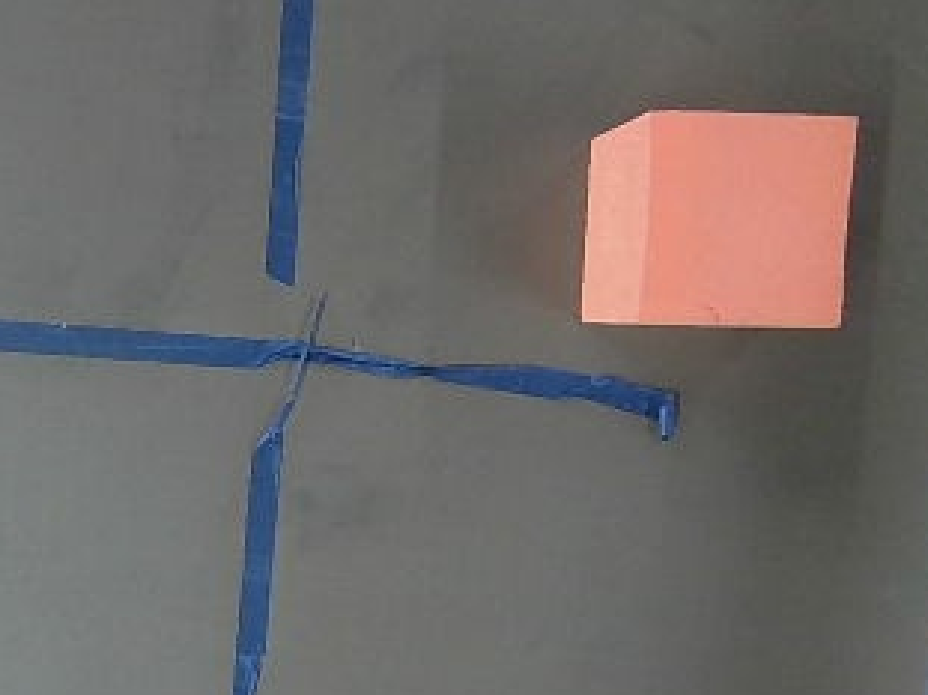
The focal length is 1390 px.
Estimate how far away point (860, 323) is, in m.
0.458
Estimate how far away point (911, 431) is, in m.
0.463
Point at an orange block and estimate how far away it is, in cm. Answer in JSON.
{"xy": [717, 207], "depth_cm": 39.4}
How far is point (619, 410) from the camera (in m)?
0.460
